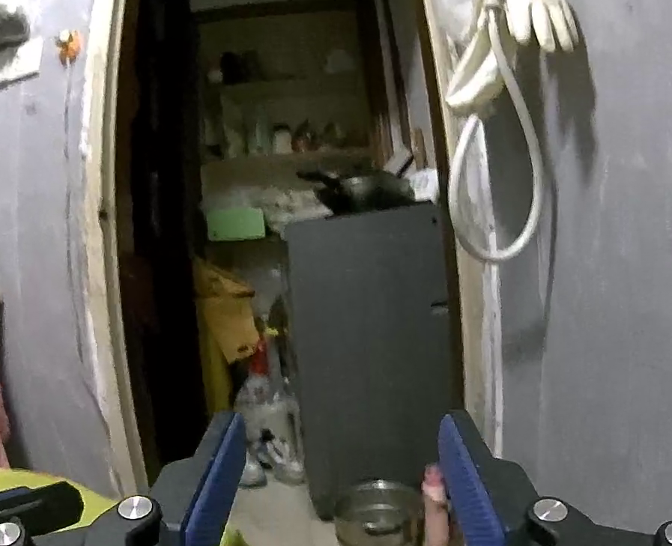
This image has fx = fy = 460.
The range from the camera to the spot at pixel (261, 401) is 165.1 cm.
Measured from the camera, the closer of the spot at pixel (649, 126) and the spot at pixel (461, 240) is the spot at pixel (649, 126).
The 3D distance between the spot at pixel (363, 159) and the spot at pixel (92, 264) comes to 152.6 cm.
With the spot at pixel (92, 264) set to zero depth, the spot at pixel (363, 159) sits at 131.7 cm.
The range from the camera to the spot at pixel (557, 181) is 71.0 cm.
The camera is separated from the spot at pixel (59, 218) by 76.5 cm.
